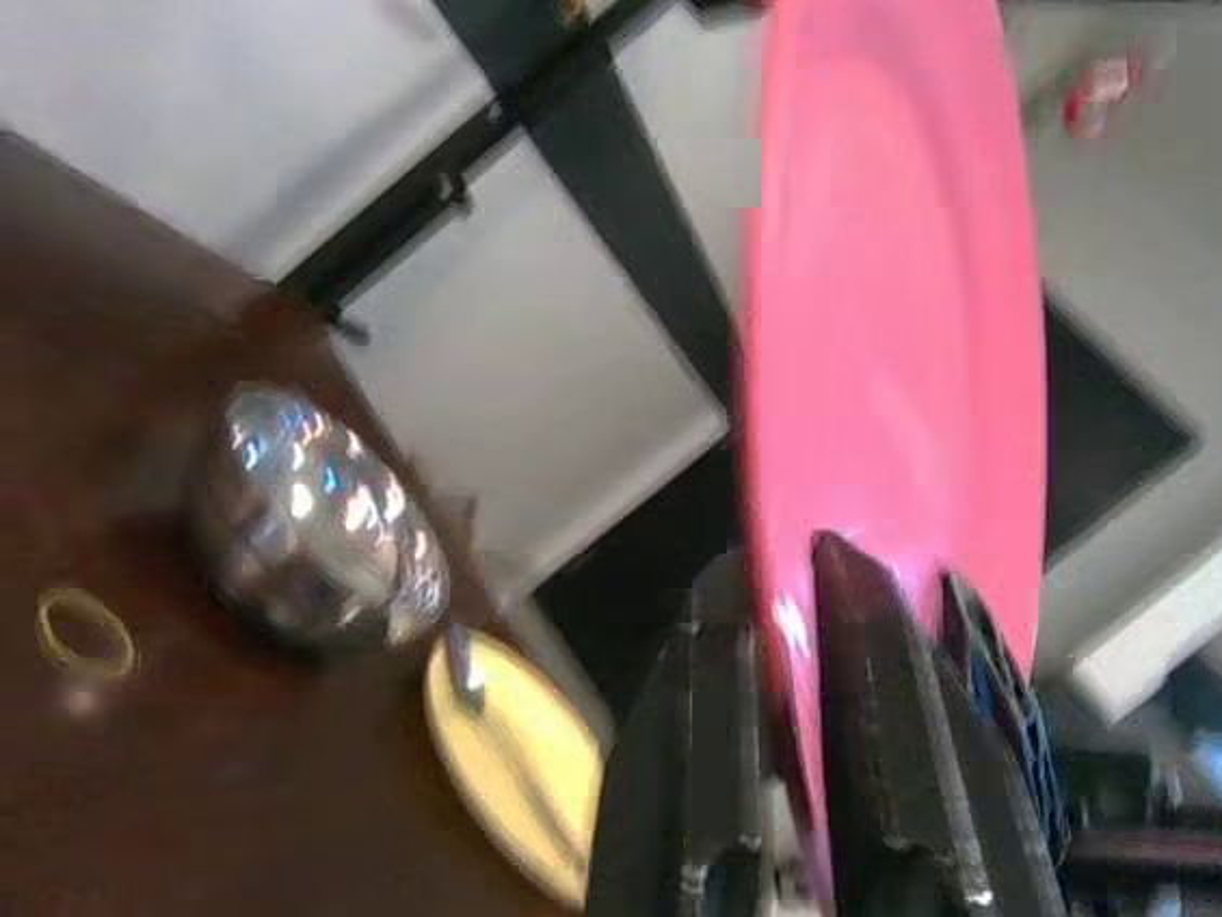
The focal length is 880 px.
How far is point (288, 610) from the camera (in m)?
0.43
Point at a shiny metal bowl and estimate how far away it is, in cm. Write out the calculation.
Position in the image: (325, 578)
Opposite edges: (205, 453), (433, 622)
Apparent size = sqrt((433 - 205)**2 + (622 - 453)**2) = 284 px
Physical size ~ 15.0 cm
Distance = focal length * physical size / apparent size = 880 * 15.0 / 284 = 46.5 cm
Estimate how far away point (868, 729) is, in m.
0.08
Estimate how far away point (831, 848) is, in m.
0.07
